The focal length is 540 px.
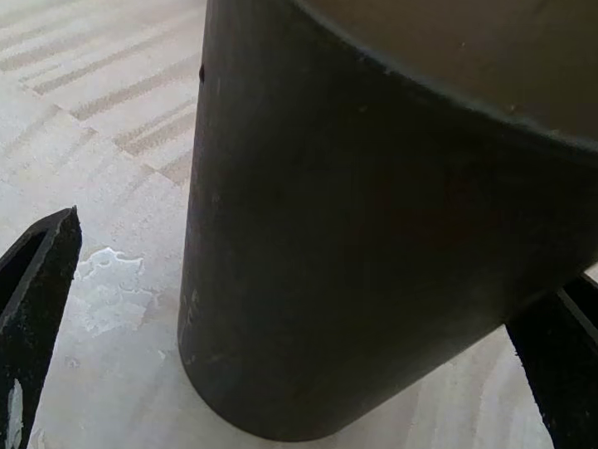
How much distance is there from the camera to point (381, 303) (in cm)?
8.5

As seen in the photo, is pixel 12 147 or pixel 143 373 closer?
pixel 143 373

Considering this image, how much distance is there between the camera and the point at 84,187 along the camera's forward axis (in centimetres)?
19.2

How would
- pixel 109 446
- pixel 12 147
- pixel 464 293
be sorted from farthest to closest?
pixel 12 147, pixel 109 446, pixel 464 293

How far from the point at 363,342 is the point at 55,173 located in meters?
0.147

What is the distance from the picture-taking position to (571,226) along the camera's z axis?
2.67 inches

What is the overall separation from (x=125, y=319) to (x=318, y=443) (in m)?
0.070

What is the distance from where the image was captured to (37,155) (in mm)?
197

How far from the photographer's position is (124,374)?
15.2cm

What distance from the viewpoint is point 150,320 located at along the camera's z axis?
165 mm

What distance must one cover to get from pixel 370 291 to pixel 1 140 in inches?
6.86

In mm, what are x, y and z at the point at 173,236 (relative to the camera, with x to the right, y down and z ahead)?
(-45, 4, 189)

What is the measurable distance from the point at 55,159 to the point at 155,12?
0.396 feet

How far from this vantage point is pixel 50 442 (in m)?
0.133

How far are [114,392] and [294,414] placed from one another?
0.055 m

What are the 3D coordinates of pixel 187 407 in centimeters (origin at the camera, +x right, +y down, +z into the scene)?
(-3.3, 5.3, 15.1)

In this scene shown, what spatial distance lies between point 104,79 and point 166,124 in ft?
0.129

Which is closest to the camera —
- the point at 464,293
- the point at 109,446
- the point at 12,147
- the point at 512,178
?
the point at 512,178

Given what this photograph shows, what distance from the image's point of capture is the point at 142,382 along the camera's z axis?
15.2cm

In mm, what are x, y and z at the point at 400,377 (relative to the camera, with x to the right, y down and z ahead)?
(20, 31, 111)

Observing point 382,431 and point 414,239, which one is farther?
point 382,431

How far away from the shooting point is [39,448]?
13.1cm

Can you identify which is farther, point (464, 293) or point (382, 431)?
point (382, 431)
